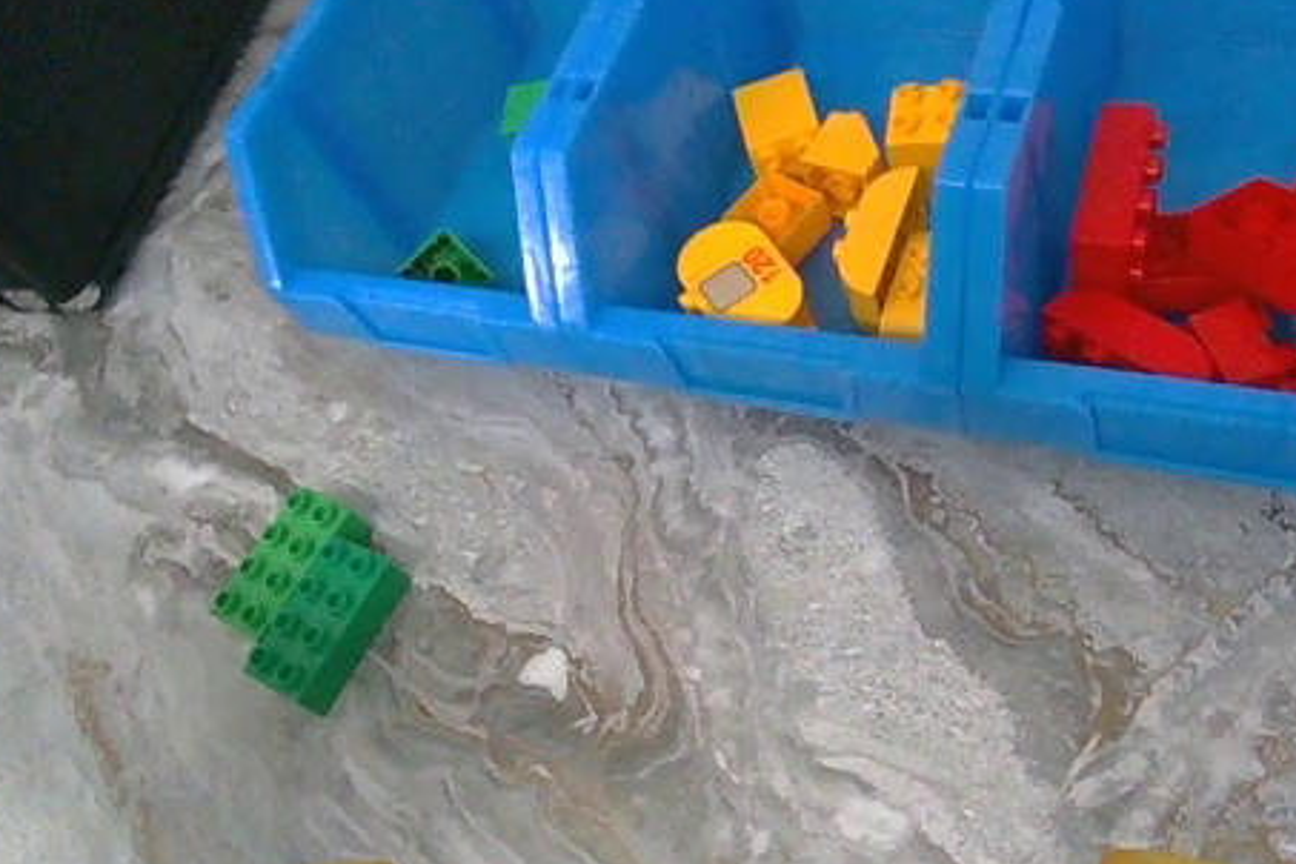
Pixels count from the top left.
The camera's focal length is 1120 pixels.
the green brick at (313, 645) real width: 0.039 m
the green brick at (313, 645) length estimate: 0.061 m
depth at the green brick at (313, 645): 0.423 m
